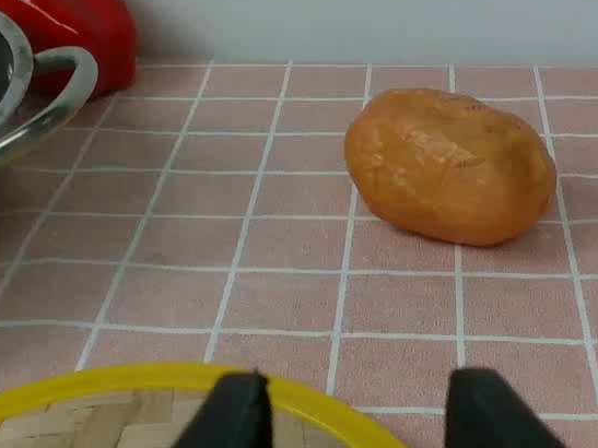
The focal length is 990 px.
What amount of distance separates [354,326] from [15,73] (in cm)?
17.4

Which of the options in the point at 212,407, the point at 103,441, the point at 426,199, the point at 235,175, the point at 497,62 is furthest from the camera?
the point at 497,62

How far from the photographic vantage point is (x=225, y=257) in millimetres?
442

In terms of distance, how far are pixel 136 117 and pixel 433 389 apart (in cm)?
26.5

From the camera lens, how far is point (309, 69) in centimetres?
58.9

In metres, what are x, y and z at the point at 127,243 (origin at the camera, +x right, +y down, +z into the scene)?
(-0.078, 0.009, 0.455)

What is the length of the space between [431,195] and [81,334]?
0.506ft

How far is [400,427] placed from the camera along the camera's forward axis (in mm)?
350

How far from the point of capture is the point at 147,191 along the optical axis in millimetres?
490

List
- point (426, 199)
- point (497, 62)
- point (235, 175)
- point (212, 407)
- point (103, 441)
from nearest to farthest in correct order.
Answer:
1. point (212, 407)
2. point (103, 441)
3. point (426, 199)
4. point (235, 175)
5. point (497, 62)

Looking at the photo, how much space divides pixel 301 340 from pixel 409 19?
10.13 inches

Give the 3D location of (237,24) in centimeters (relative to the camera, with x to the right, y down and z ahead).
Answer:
(-3.7, -12.1, 59.9)

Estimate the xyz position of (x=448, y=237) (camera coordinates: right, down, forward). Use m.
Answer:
(0.065, 0.006, 0.426)

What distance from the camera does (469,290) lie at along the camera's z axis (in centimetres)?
41.0

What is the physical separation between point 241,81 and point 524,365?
280 mm

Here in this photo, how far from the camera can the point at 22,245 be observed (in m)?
0.460

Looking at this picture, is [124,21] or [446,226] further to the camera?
[124,21]

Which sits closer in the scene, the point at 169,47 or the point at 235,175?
the point at 235,175

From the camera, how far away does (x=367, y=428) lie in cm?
33.8

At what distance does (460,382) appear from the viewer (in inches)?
4.43

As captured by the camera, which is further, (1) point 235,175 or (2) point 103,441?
(1) point 235,175

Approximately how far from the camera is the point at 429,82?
0.566 m

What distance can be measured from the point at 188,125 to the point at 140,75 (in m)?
0.075
